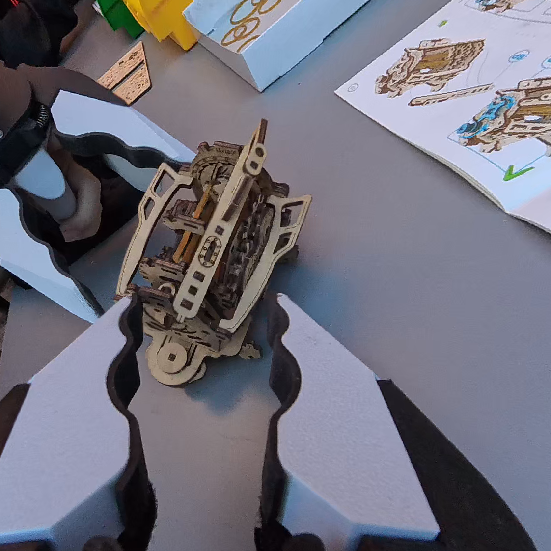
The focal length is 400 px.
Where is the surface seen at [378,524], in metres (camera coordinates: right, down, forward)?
(0.016, 0.040, 0.062)

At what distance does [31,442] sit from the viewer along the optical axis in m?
0.067

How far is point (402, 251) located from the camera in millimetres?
196

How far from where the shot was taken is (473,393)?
0.485 feet

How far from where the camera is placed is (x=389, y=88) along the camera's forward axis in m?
0.267

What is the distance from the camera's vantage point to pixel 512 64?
0.229m

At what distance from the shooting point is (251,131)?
1.033 feet

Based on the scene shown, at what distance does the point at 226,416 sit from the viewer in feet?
0.595

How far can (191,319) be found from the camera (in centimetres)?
15.6

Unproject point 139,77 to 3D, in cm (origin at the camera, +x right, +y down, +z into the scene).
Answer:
(-17.1, -23.7, 49.9)

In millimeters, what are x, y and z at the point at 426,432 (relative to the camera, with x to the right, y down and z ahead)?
(29, 32, 82)

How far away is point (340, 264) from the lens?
20.6 centimetres
